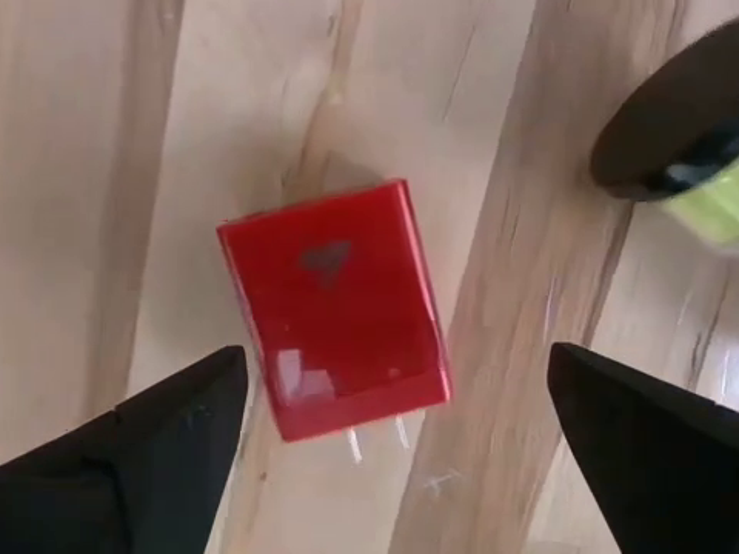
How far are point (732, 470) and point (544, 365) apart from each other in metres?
0.086

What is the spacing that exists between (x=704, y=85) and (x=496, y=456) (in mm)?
111

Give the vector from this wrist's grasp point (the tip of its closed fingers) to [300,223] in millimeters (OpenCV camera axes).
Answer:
(-23, -30, -2)

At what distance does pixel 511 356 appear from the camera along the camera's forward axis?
147 mm

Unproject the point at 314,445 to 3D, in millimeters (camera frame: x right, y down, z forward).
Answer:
(-16, 50, 148)

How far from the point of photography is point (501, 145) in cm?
13.5

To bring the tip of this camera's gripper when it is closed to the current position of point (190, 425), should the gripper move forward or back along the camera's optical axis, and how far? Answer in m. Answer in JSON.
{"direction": "back", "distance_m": 0.033}

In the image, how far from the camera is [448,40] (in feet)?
0.423

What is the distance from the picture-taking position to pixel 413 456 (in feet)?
0.495

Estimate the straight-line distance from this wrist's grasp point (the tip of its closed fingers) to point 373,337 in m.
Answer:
0.010

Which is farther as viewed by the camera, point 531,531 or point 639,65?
point 531,531

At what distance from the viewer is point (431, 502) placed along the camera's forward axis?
154 millimetres

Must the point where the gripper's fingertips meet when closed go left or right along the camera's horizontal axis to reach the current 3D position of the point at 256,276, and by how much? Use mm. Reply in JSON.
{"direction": "left", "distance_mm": 33}

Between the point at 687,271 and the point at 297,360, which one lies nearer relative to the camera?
the point at 297,360

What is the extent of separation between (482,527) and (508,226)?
0.095 meters

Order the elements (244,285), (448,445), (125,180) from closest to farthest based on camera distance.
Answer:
(244,285), (125,180), (448,445)

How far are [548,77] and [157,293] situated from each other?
12.1 cm

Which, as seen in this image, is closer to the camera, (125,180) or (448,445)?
(125,180)

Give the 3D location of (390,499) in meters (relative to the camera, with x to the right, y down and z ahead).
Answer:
(0.006, 0.068, 0.153)

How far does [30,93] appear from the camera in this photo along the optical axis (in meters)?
0.124

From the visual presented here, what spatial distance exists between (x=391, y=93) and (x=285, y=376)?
0.077 metres

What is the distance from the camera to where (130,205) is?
13.1 cm

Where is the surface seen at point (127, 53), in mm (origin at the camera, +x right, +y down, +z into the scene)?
(-61, -57, 124)

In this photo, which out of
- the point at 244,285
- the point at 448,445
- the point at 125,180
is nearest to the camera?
the point at 244,285

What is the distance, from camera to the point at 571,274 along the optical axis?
0.144 m

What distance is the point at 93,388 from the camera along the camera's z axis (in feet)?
0.458

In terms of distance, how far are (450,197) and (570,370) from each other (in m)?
0.058
